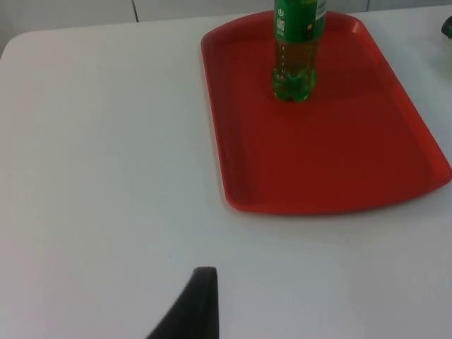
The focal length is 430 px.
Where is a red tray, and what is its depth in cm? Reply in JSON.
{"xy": [339, 169], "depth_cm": 50.6}
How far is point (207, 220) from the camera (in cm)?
46.9
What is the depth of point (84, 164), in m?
0.528
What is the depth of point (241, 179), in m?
0.501
